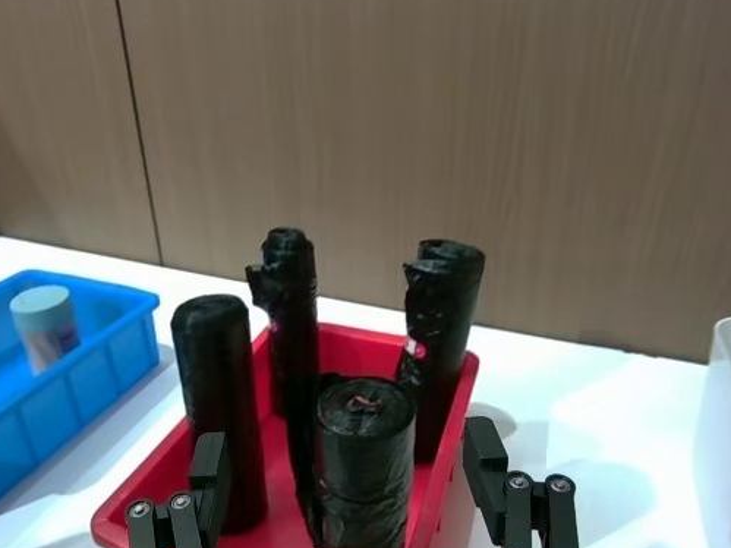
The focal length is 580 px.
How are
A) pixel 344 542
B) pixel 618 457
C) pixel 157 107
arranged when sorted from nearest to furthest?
pixel 344 542, pixel 618 457, pixel 157 107

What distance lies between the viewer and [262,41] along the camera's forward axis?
590mm

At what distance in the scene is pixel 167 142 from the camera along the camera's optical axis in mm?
680

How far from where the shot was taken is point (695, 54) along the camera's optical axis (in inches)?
18.68

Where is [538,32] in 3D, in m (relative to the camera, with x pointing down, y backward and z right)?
(-0.210, -0.504, 0.150)

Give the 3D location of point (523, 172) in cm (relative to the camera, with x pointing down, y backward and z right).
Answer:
(-9.8, -55.8, 15.1)

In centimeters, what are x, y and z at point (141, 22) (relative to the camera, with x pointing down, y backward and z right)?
(-28.3, -62.6, -25.2)

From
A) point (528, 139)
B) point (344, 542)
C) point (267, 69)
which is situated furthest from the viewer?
point (267, 69)

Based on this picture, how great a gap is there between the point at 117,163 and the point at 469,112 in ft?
1.470

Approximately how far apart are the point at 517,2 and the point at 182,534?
50.4 cm

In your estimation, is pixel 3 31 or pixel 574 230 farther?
pixel 3 31

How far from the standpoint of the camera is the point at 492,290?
62.0 centimetres

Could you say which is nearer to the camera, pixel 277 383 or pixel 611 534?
pixel 611 534

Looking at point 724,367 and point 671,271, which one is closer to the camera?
point 724,367

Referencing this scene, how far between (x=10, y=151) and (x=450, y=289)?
0.694 metres

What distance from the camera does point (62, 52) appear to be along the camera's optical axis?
677 millimetres

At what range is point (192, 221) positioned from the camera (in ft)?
2.348

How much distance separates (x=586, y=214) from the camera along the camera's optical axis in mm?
555

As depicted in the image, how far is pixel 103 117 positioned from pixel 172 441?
0.496 metres

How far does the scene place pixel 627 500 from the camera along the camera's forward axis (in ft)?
1.359

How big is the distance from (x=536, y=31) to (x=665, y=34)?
0.100 metres

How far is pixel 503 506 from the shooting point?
5.38 inches

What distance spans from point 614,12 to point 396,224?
0.912 ft
